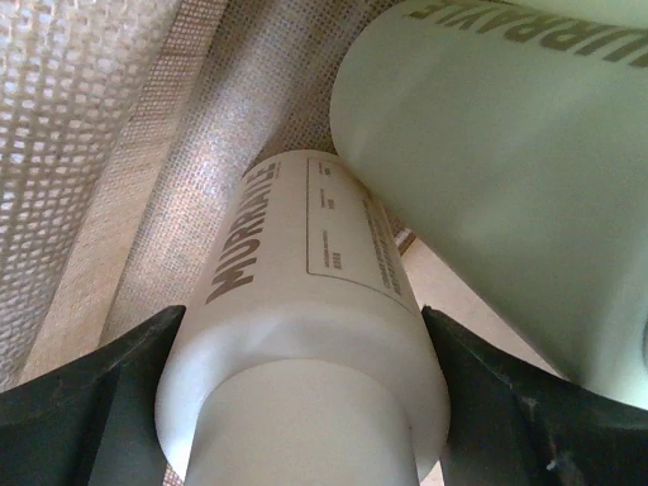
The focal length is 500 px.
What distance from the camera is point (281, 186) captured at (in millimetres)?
166

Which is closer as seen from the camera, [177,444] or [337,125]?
[177,444]

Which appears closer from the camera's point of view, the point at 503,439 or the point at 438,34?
the point at 503,439

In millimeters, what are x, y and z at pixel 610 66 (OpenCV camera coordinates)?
(57, -35, 100)

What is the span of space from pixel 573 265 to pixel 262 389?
6.3 cm

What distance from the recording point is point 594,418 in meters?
0.068

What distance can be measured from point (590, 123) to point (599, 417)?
55mm

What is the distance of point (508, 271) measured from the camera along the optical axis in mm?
109

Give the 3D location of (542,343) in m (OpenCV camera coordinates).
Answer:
(0.048, 0.022, 0.109)

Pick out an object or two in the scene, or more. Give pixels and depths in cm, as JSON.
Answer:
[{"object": "beige-peach bottle", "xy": [304, 330], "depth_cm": 10.0}, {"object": "olive-green bottle", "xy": [522, 165], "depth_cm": 10.4}]

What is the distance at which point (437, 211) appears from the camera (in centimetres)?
12.7

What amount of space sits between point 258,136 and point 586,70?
0.126 metres

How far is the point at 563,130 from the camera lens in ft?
0.325

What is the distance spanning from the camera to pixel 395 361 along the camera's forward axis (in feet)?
0.336

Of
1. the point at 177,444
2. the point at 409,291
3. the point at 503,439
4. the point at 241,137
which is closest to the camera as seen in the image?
the point at 503,439

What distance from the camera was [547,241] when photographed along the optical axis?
0.323 ft

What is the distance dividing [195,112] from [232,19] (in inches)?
1.48

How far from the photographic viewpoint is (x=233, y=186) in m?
0.212
